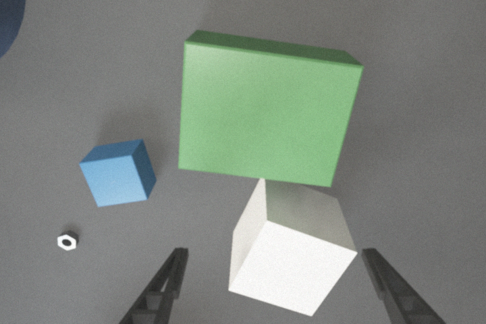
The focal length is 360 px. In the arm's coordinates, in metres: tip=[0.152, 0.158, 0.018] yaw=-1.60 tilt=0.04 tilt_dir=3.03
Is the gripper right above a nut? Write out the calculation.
Nut: pixel (68, 243)
Spot straight below the gripper: (274, 251)
Error right in the picture ~ -0.119 m
Error up in the picture ~ -0.031 m, ignoring height (the point only appears above the landing spot because of the viewpoint)
Picture right, in the arm's axes = (cos(yaw), sin(yaw)) = (cos(-1.60), sin(-1.60)) = (-0.029, -1.000)
Picture up, in the arm's axes = (-sin(yaw), cos(yaw)) = (1.000, -0.029)
Move = error right * picture right + error up * picture up = -0.119 * (-0.029, -1.000) + (-0.031) * (1.000, -0.029) = (-0.028, 0.120) m
New position = tip + move = (0.152, 0.158) + (-0.028, 0.120) = (0.124, 0.278) m
Distance to move = sqrt((-0.028)**2 + 0.120**2) = 0.123 m
Lined up (within 0.02 m)? 0.123 >= 0.02, so no
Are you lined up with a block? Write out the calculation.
Block: pixel (264, 107)
Spot straight below the gripper: (274, 251)
Error right in the picture ~ -0.006 m
Error up in the picture ~ 0.063 m
Picture right, in the arm's axes = (cos(yaw), sin(yaw)) = (cos(-1.60), sin(-1.60)) = (-0.029, -1.000)
Picture up, in the arm's axes = (-sin(yaw), cos(yaw)) = (1.000, -0.029)
Move = error right * picture right + error up * picture up = -0.006 * (-0.029, -1.000) + 0.063 * (1.000, -0.029) = (0.063, 0.004) m
New position = tip + move = (0.152, 0.158) + (0.063, 0.004) = (0.215, 0.162) m
Distance to move = sqrt(0.063**2 + 0.004**2) = 0.063 m
Lined up (within 0.02 m)? 0.063 >= 0.02, so no
